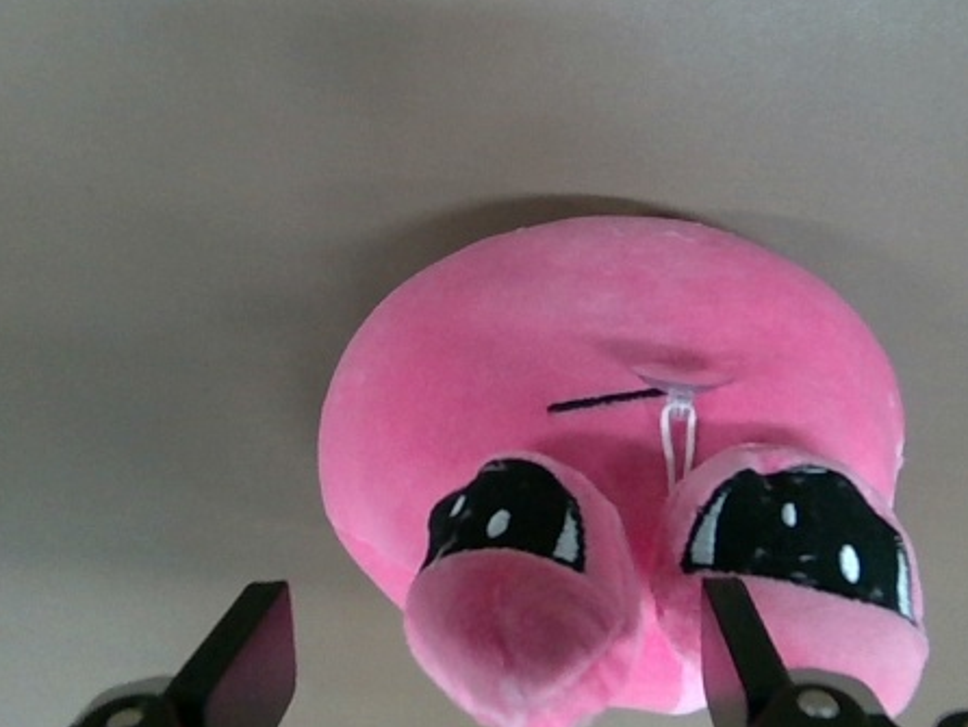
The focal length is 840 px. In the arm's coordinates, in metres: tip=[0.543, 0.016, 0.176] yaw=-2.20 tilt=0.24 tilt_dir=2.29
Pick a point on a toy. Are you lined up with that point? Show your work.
Toy: at (597, 415)
Where the gripper would land: (496, 606)
Error right in the image ≈ 0.020 m
Error up in the image ≈ 0.016 m
Image right, in the arm's axes = (cos(yaw), sin(yaw)) = (cos(-2.20), sin(-2.20)) = (-0.589, -0.808)
Image up, in the arm's axes = (-sin(yaw), cos(yaw)) = (0.808, -0.589)
Move = error right × image right + error up × image up = 0.020 × (-0.589, -0.808) + 0.016 × (0.808, -0.589) = (0.001, -0.026) m
Goal = tip + move = (0.543, 0.016) + (0.001, -0.026) = (0.544, -0.010) m
Length of the move = √(0.001² + (-0.026)²) = 0.026 m
Lined up (within 0.02 m)? 0.026 ≥ 0.02, so no
